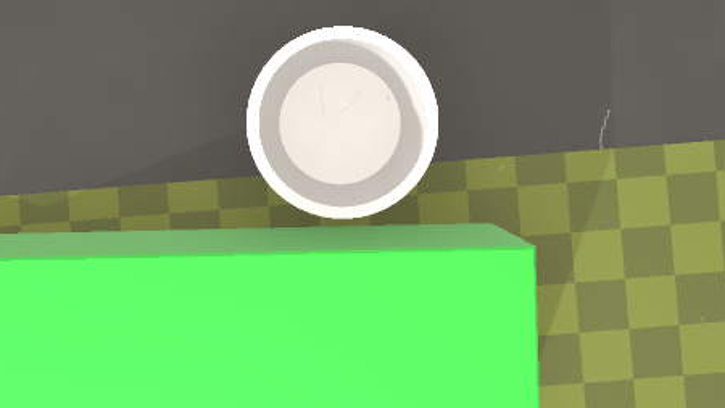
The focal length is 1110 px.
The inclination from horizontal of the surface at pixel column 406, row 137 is 79°.
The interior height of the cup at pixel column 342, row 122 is 4.3 centimeters.
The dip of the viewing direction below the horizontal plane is 86°.
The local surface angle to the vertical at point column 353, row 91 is 90°.
